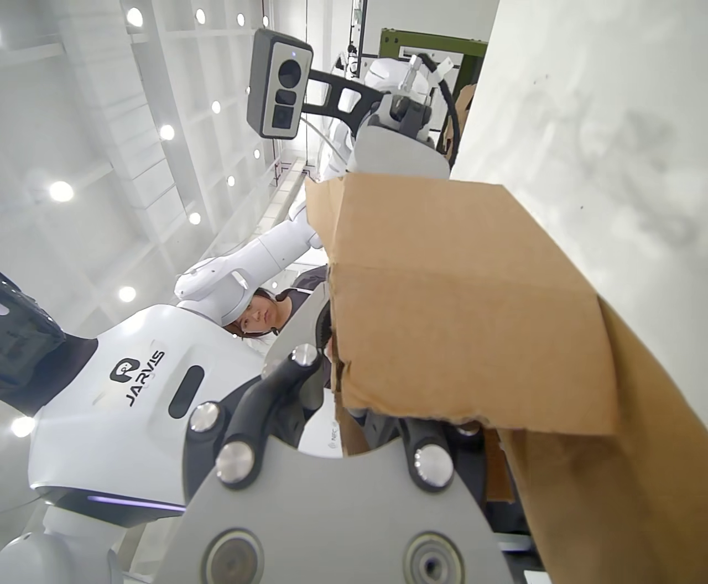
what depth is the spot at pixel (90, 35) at 2.93 m.
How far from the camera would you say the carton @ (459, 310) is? 0.07 m.
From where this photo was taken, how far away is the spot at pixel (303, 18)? 5.54 m.
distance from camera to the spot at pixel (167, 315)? 0.41 m.
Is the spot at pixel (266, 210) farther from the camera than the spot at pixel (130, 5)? Yes.
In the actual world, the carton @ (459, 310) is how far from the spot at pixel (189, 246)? 5.99 m.
